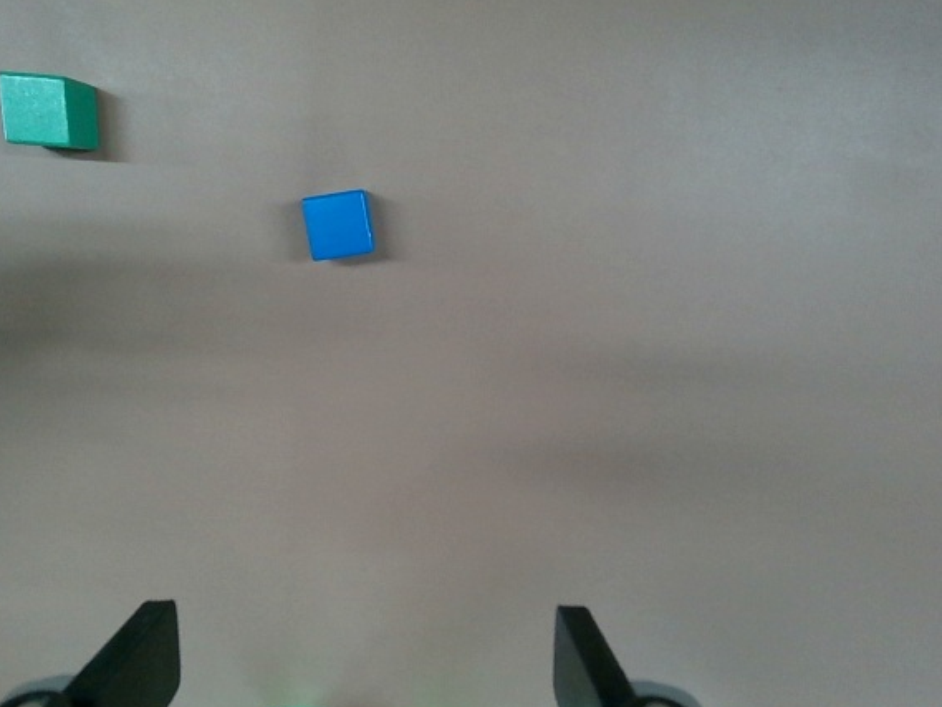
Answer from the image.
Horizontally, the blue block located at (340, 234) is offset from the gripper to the left.
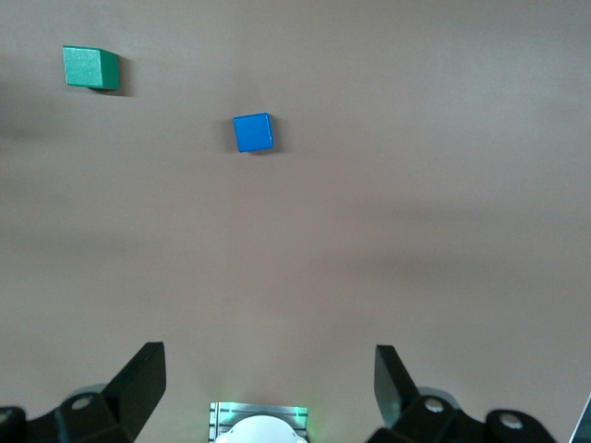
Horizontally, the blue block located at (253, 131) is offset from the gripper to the left.
